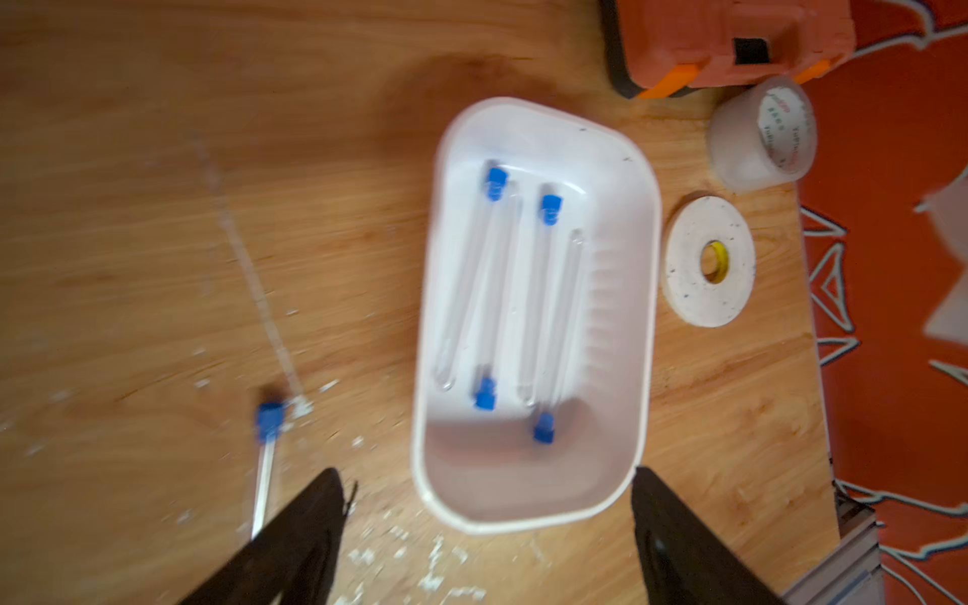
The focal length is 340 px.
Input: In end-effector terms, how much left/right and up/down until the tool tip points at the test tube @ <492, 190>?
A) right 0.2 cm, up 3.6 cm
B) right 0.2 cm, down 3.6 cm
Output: A
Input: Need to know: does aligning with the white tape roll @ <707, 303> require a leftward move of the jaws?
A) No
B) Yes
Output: A
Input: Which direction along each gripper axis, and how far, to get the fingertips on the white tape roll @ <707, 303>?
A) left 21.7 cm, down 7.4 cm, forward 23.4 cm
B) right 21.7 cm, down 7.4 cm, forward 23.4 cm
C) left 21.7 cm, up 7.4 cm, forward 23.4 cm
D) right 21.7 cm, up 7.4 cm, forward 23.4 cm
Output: B
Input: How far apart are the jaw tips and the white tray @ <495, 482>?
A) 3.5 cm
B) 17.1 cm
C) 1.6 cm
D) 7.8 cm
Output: B
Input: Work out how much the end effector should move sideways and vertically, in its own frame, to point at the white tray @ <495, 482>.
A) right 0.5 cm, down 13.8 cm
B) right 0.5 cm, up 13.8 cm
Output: A
